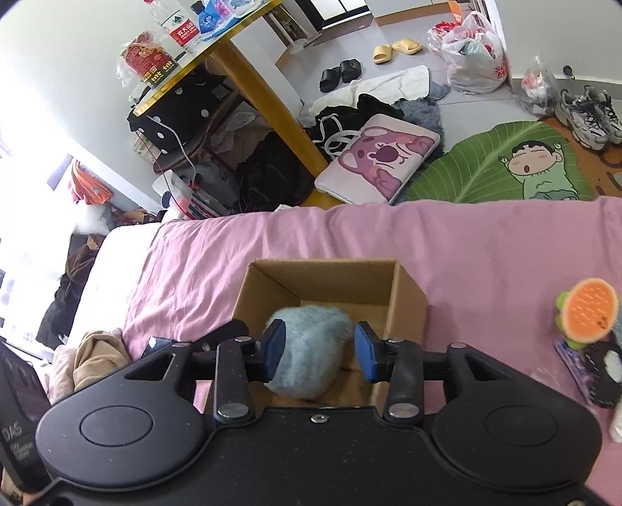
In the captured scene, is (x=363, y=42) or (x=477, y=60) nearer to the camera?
(x=477, y=60)

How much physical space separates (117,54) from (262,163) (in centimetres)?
100.1

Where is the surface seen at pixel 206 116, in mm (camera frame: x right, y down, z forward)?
(-468, -578, 1029)

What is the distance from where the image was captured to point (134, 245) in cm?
71.2

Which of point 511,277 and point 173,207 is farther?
point 173,207

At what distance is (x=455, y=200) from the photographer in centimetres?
77.6

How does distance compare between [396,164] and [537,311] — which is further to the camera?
[396,164]

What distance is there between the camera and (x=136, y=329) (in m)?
0.513

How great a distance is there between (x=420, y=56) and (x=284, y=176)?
1.036 meters

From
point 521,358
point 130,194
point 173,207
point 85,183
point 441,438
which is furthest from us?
point 85,183

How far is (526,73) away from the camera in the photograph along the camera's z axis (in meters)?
0.678

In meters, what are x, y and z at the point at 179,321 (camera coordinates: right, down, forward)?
(-0.245, 0.113, 0.451)

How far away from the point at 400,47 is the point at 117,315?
1.797 meters

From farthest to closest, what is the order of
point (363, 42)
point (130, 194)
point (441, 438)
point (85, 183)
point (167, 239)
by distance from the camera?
point (363, 42) → point (85, 183) → point (130, 194) → point (167, 239) → point (441, 438)

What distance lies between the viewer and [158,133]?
986mm

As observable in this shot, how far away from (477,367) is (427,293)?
0.197 metres

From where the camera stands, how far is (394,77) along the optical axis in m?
1.199

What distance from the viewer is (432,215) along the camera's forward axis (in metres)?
0.292

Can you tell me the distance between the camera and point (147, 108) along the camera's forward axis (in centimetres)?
47.9

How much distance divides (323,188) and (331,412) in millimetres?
921

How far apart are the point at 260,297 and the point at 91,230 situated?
221.3cm

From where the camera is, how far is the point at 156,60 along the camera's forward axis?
1.644 feet

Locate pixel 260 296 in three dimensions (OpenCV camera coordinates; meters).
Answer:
(-0.058, 0.039, 0.280)
